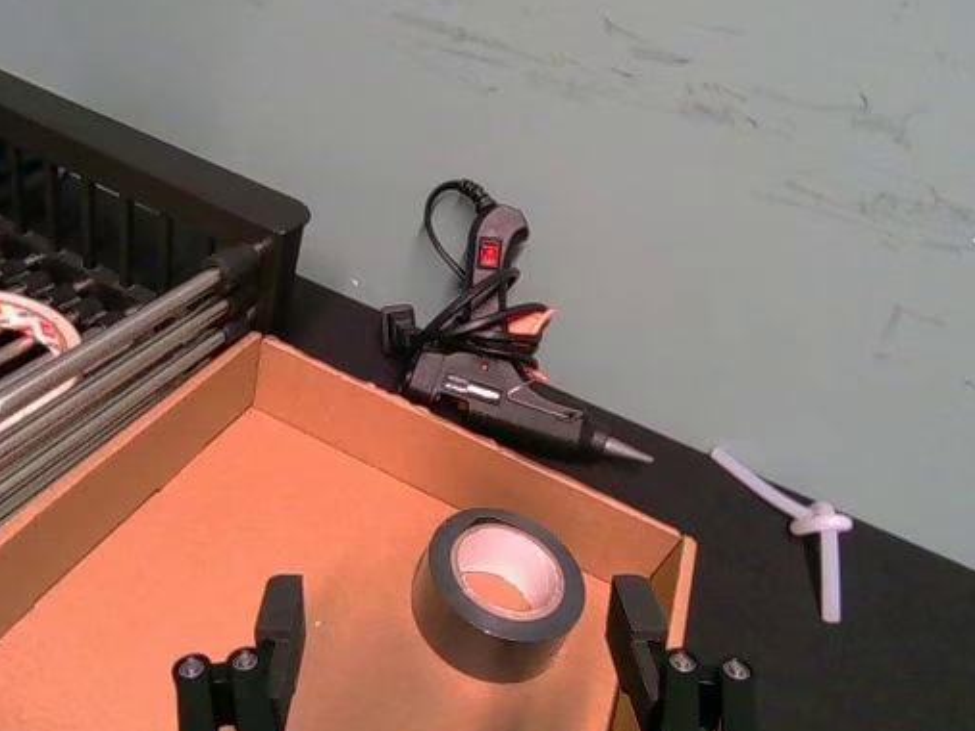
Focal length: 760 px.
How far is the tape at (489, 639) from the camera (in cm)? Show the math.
Physical size ≈ 5.6 cm
Edges: (426, 550), (564, 638)
Size in the image = √((564 − 426)² + (638 − 550)²) = 164 px
Depth = focal length × physical size ÷ size in the image = 760 × 5.6 ÷ 164 = 26.0 cm
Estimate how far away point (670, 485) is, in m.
0.373
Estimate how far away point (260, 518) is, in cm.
29.7
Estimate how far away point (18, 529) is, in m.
0.223
